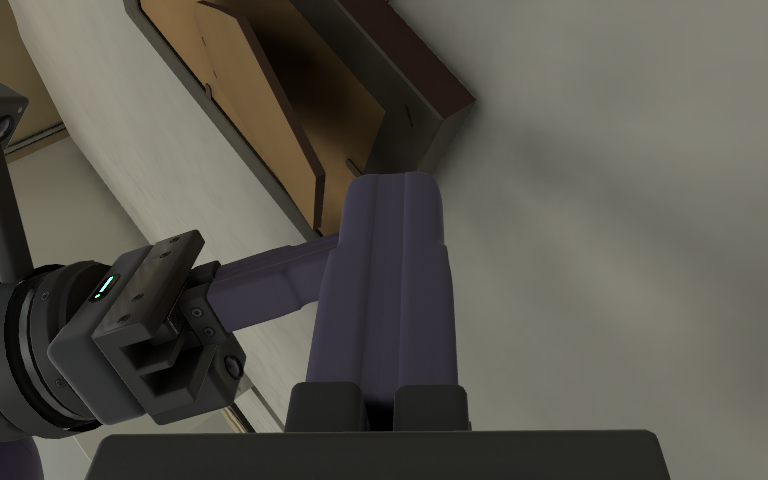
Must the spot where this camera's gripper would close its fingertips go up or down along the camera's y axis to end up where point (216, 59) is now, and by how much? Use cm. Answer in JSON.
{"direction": "up", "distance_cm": 5.7}

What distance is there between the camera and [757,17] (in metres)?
0.087

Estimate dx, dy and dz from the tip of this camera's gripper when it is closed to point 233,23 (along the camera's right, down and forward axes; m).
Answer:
(-0.041, -0.046, 0.016)

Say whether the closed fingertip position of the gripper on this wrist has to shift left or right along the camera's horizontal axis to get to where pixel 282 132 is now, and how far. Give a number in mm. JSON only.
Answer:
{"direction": "left", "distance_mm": 28}

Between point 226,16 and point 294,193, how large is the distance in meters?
0.051

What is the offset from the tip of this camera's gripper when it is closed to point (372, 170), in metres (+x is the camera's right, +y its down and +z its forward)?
(-0.006, -0.013, 0.049)

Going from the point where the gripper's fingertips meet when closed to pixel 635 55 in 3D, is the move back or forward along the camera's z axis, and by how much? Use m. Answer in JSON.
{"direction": "back", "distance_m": 0.025}

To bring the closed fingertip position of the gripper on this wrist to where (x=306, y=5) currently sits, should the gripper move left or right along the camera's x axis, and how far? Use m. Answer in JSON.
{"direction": "left", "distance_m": 0.024}

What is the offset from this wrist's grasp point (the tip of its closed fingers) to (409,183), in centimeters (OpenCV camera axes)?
(0.3, -0.3, -1.1)

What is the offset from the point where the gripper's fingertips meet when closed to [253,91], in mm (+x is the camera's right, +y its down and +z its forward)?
(-39, -33, 30)

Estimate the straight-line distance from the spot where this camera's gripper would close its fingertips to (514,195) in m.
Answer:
0.040

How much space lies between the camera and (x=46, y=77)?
802mm

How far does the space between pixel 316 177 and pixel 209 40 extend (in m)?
0.104

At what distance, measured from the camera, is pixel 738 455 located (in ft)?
0.460

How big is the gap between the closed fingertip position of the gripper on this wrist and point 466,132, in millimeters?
37

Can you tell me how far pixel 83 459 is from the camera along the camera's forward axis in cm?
230.1

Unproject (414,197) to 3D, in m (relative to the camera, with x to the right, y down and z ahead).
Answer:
(0.006, -0.009, 0.116)

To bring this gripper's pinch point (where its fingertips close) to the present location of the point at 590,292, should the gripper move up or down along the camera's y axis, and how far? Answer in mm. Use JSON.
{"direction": "down", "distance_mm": 23}

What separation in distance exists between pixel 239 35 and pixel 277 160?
3.9cm

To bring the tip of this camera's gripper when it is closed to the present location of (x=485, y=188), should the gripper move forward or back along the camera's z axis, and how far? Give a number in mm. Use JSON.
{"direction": "forward", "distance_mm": 31}
